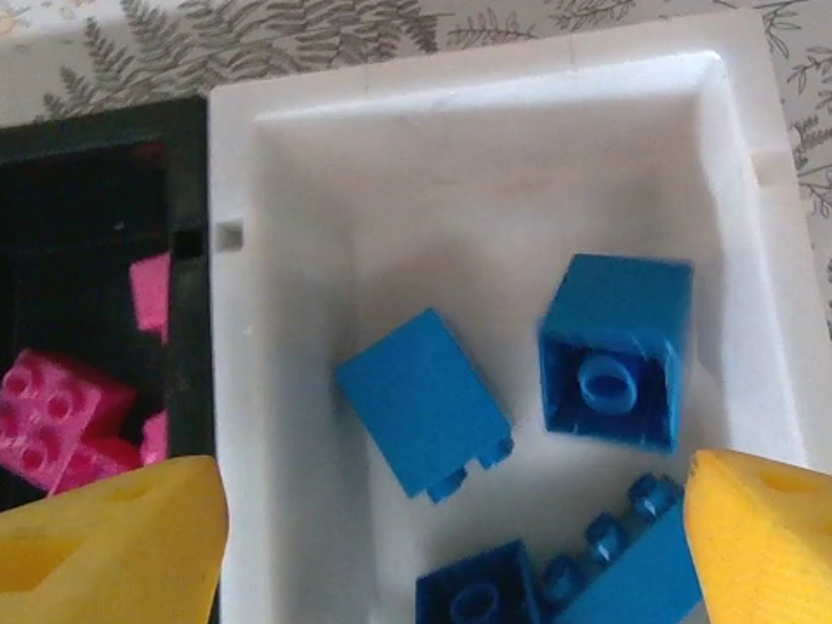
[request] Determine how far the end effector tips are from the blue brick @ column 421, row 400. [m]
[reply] 0.082
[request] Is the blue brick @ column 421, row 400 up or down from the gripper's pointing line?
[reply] down
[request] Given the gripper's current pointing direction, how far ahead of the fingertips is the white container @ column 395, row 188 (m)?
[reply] 0.113
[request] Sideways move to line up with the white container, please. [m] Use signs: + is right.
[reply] -0.015
